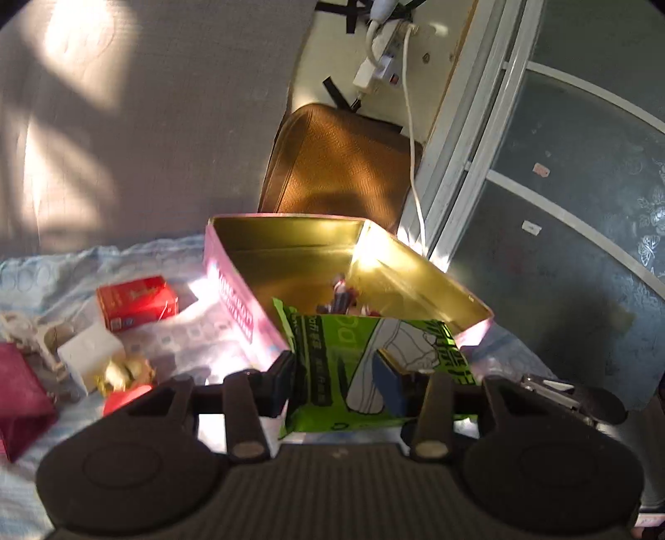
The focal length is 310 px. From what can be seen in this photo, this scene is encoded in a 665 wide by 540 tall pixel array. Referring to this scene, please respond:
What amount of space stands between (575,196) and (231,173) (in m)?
0.602

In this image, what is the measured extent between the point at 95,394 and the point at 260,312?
0.557ft

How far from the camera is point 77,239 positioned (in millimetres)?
302

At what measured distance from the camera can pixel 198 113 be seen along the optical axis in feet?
1.066

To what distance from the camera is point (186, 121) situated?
32.3cm

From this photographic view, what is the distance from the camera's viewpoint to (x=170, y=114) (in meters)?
0.301

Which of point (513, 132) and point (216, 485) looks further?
point (513, 132)

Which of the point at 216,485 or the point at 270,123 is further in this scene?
the point at 270,123

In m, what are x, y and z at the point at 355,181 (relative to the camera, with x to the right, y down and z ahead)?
(0.030, -0.189, 0.544)

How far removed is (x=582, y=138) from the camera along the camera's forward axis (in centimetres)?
40.3

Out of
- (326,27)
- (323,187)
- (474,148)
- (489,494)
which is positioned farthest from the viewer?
(474,148)

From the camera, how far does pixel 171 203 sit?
1.233ft

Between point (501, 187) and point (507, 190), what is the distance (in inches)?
0.58

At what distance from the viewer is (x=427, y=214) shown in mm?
719

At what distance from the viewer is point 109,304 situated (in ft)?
0.838

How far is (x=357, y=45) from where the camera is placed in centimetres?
39.7

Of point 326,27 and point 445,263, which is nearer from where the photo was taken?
point 326,27

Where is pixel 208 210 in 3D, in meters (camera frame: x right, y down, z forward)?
(-0.194, -0.110, 0.420)

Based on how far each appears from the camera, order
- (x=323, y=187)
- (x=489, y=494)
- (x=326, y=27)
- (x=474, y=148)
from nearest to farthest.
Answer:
1. (x=489, y=494)
2. (x=326, y=27)
3. (x=323, y=187)
4. (x=474, y=148)

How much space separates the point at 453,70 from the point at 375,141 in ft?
1.016

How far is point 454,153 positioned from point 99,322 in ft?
2.418

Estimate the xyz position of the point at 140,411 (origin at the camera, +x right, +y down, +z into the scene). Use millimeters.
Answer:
(-57, 36, 70)

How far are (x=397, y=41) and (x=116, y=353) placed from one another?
566 millimetres
